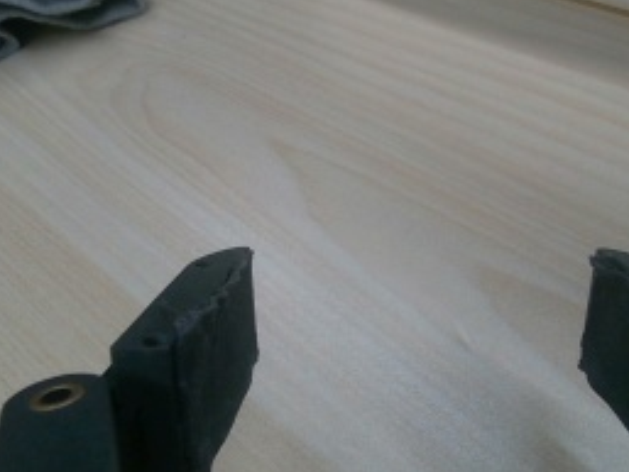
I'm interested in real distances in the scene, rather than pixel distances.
how far point (502,81) from point (353,456)
Answer: Just about 5.5in.
What's the distance to point (502,81) from the camera position?
Answer: It's roughly 7.4in from the lens.
Say the depth of point (471,135).
Answer: About 6.9in.
Farther one, point (549,64) or point (529,419)?
Answer: Point (549,64) is further.
depth from camera for point (353,456)
Answer: It's roughly 4.9in from the lens.
